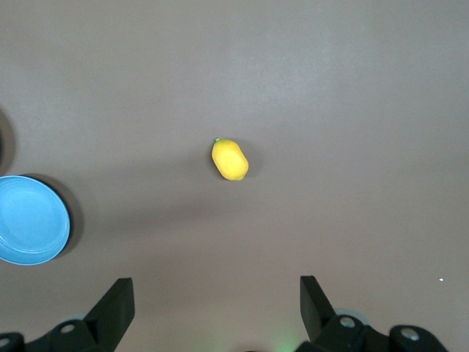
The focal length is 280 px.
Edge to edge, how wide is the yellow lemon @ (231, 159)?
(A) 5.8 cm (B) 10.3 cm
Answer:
A
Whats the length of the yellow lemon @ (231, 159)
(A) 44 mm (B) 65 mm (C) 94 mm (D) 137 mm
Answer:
C
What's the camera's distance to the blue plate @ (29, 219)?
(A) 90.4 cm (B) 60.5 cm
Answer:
B
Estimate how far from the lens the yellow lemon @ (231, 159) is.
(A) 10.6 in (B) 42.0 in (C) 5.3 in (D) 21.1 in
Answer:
D
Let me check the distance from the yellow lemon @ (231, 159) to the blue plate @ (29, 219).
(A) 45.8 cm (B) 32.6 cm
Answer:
A
